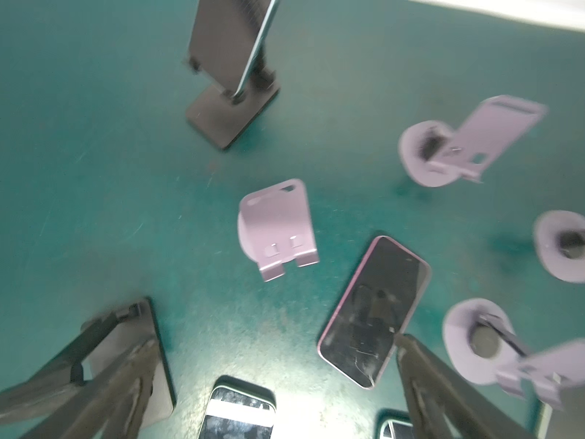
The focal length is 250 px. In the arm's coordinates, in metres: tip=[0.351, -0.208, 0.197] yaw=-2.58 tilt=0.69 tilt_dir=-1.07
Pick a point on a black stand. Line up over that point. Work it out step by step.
Black stand: pixel (231, 113)
Spot straight below the gripper: (264, 298)
Offset right in the picture ≈ -0.042 m
Offset up in the picture ≈ 0.212 m
Picture right, in the arm's axes = (cos(yaw), sin(yaw)) = (cos(-2.58), sin(-2.58)) = (-0.846, -0.533)
Picture up, in the arm's axes = (-sin(yaw), cos(yaw)) = (0.533, -0.846)
Move = offset right * picture right + offset up * picture up = -0.042 * (-0.846, -0.533) + 0.212 * (0.533, -0.846) = (0.149, -0.157) m
Target = tip + move = (0.351, -0.208) + (0.149, -0.157) = (0.500, -0.365) m
Distance to move = sqrt(0.149^2 + (-0.157)^2) = 0.216 m
Lined up already (within 0.02 m)? 0.216 >= 0.02, so no
